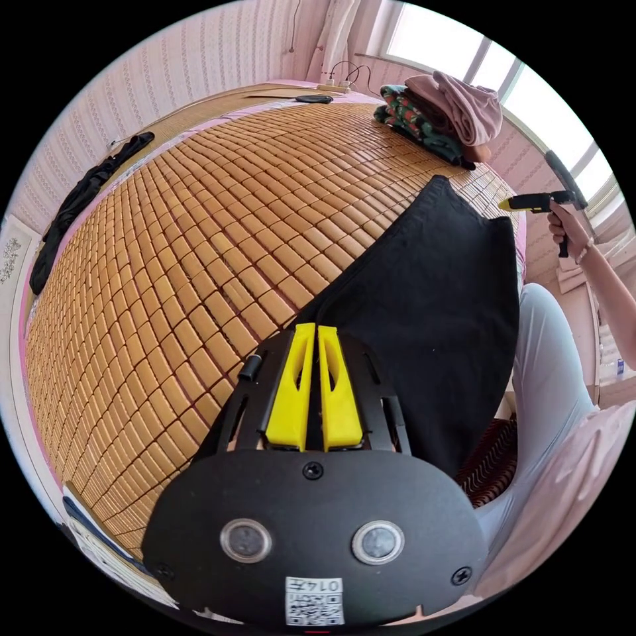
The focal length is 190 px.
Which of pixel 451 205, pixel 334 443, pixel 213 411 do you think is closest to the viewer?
pixel 334 443

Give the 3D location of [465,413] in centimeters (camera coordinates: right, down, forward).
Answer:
(18.1, 11.1, 17.4)

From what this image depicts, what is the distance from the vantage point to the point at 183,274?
0.660ft

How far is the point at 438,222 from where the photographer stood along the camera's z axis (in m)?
0.257

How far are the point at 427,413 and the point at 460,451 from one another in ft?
0.269

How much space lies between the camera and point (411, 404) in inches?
7.01

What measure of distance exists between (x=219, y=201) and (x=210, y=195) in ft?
0.095

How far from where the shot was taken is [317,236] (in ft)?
0.770

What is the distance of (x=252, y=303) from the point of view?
201 millimetres

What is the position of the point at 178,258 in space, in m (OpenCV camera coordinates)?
(-0.195, -0.091, 0.205)

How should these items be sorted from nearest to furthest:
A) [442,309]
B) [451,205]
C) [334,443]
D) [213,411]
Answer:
[334,443] < [213,411] < [442,309] < [451,205]

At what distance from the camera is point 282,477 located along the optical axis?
4.4 centimetres

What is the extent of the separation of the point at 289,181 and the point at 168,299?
10.38 inches

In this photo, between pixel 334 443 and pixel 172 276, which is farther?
pixel 172 276

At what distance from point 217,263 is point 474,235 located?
0.442 metres

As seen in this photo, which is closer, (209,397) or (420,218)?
(209,397)

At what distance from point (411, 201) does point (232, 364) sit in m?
0.380

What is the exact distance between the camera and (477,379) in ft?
0.612

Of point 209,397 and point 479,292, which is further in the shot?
point 479,292

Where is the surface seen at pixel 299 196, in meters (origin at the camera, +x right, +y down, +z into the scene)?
(-0.031, -0.203, 0.255)

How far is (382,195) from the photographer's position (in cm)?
26.9

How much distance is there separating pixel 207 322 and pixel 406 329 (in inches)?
8.89

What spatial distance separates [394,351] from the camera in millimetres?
194
